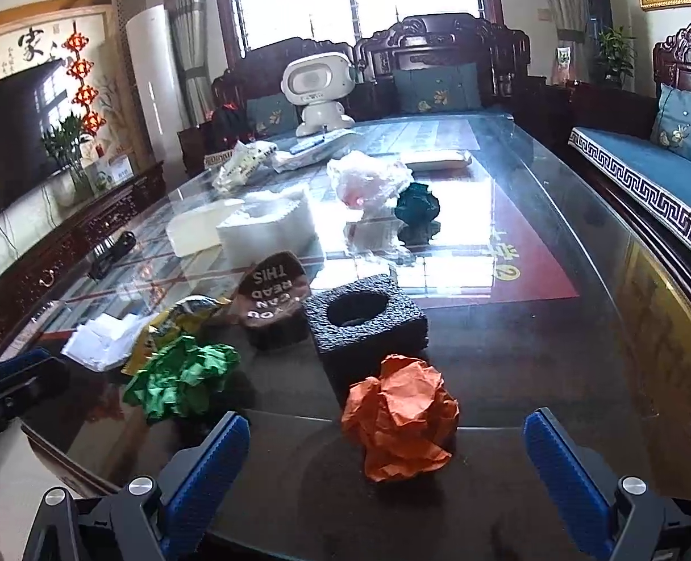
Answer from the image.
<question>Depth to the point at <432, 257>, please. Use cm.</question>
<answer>around 31.7 cm</answer>
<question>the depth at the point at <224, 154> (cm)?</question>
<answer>around 197.2 cm</answer>
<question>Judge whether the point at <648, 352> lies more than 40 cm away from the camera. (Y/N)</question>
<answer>N</answer>
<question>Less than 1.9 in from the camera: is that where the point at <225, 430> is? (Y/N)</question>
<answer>N</answer>
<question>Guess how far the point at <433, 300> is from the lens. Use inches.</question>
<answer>around 10.3 in</answer>
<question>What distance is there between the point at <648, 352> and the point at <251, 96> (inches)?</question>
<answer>around 106.4 in</answer>
